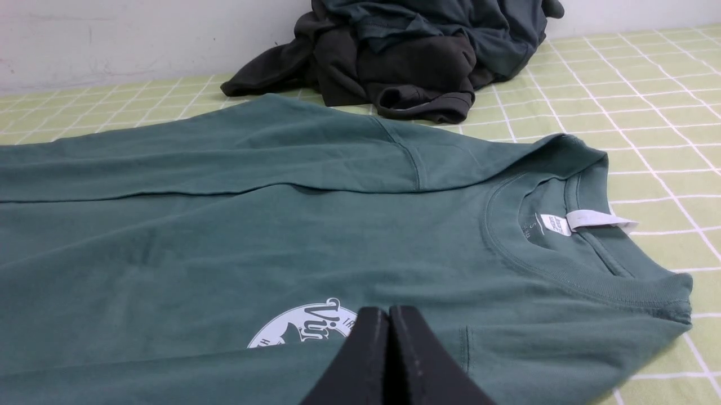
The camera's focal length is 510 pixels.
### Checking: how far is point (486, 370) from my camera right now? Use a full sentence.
Relative to the camera, point (486, 370) sits at a depth of 0.29m.

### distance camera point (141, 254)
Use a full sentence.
The camera is separated from point (141, 254) by 0.41m.

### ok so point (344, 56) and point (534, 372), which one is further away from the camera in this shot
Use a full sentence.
In terms of distance to the camera, between point (344, 56) and point (534, 372) the larger belongs to point (344, 56).

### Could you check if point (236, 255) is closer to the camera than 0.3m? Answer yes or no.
No

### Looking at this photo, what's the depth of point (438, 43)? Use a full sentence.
The estimated depth of point (438, 43) from the camera is 0.55m.

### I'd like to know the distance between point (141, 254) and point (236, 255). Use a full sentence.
Point (141, 254) and point (236, 255) sit about 0.08m from each other.

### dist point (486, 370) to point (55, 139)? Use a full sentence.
The distance separating point (486, 370) and point (55, 139) is roughly 0.60m.

